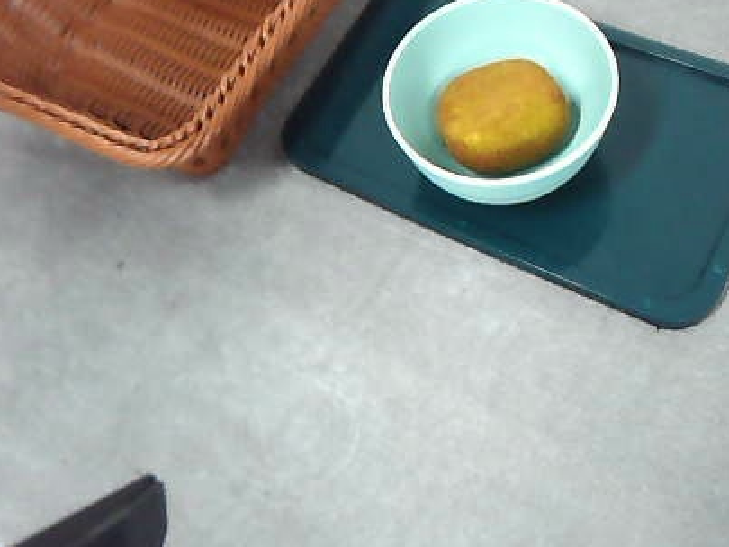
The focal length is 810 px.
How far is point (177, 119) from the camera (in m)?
0.49
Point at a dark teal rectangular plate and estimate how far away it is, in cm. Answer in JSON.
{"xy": [702, 198], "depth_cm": 43.9}
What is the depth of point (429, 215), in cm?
45.1
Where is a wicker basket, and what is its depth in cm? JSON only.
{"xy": [143, 38], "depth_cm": 51.5}
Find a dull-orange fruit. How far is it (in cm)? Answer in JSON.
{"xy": [503, 116], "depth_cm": 41.7}
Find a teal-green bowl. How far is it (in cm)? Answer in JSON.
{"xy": [411, 56], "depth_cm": 43.5}
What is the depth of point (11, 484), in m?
0.41
